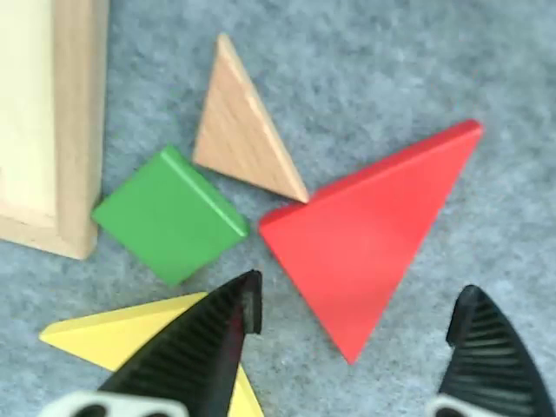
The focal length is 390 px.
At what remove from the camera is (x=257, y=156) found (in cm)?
10.7

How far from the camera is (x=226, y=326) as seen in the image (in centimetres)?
9.8

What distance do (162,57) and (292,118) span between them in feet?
0.13

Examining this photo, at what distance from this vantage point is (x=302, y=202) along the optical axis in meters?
0.12

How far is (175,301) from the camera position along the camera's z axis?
142 mm

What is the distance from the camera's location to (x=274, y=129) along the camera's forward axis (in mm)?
108

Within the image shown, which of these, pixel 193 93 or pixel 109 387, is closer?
pixel 109 387

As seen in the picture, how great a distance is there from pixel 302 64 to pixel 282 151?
0.02 m

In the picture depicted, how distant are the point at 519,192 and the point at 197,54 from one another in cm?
10.1

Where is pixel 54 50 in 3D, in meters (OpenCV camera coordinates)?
(-0.058, -0.039, 0.097)

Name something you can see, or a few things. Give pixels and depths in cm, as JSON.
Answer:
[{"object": "tan triangle", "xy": [239, 134], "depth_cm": 10.5}, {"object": "green square", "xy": [169, 216], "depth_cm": 11.9}, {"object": "red triangle", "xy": [366, 218], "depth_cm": 11.5}]

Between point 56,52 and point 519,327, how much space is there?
0.17m

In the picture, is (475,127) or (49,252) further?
(49,252)

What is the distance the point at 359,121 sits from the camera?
110mm

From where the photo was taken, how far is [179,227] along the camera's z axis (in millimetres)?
120

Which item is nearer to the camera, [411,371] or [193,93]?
[193,93]

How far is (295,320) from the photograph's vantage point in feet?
0.48

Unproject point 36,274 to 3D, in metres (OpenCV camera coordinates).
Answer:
(-0.092, 0.024, 0.144)
